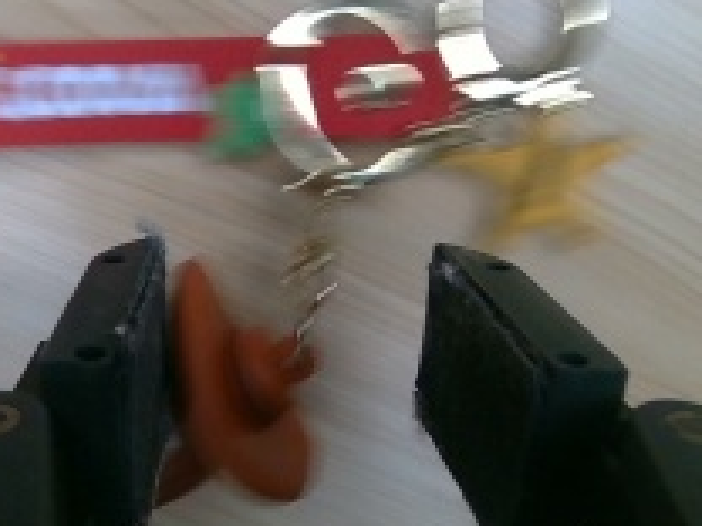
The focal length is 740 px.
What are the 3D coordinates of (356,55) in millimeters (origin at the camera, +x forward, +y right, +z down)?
(126, 0, -35)

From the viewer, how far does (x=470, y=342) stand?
0.09m

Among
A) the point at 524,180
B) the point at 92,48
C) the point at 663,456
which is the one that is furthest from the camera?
the point at 524,180

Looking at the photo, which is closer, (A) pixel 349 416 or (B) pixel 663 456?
(B) pixel 663 456

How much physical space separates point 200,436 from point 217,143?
5.0 centimetres

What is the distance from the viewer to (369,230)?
13.3cm

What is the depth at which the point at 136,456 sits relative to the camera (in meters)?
0.08

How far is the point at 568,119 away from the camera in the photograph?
0.450ft

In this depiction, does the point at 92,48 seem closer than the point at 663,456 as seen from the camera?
No

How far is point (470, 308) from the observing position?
0.09 meters

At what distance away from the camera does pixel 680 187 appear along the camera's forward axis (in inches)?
5.69

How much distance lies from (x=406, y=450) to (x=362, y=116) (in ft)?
0.21

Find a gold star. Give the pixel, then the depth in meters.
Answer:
(534,177), 0.138 meters

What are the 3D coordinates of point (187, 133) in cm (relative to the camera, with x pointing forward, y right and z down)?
(12.2, -2.8, -2.2)

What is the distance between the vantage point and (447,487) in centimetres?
14.8

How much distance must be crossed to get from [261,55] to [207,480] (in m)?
0.08

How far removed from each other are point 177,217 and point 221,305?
1.7cm

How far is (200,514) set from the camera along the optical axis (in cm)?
13.8

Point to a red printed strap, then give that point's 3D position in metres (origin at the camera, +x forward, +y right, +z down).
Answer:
[28, 89], at (0.114, -0.053, -0.029)
